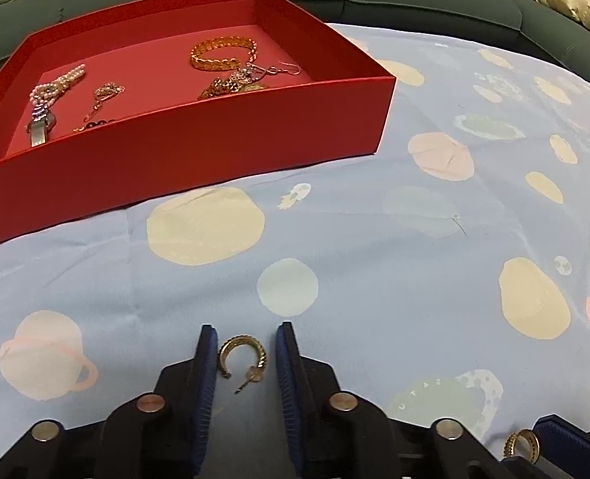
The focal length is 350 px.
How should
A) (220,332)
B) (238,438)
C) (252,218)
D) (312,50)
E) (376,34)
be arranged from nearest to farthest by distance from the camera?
(238,438)
(220,332)
(252,218)
(312,50)
(376,34)

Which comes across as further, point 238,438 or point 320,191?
point 320,191

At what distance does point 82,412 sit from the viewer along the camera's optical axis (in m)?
0.099

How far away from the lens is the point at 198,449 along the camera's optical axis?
0.069m

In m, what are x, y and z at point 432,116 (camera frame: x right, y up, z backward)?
(0.102, 0.088, -0.230)

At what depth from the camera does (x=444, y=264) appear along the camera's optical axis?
15.2 cm

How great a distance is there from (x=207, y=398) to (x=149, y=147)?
0.105m

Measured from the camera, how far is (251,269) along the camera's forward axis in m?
0.143

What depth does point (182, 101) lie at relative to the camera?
0.222 meters

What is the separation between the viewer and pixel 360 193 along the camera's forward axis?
0.174m

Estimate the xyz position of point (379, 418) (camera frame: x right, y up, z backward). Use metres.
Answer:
(0.021, -0.041, -0.071)

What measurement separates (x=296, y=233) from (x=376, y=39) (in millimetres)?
276

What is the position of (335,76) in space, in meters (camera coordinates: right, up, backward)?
(0.029, 0.106, -0.210)

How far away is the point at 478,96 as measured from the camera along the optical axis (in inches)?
10.46

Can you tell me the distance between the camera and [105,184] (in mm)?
143

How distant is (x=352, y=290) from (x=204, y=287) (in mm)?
60

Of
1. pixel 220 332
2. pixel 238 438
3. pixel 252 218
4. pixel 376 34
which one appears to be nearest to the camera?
pixel 238 438

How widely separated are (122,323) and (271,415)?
68 millimetres

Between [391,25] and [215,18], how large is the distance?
0.714m

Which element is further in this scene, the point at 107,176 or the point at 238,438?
the point at 107,176

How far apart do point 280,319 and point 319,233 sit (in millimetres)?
45

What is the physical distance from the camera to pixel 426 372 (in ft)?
0.397

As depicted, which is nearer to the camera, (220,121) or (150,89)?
(220,121)
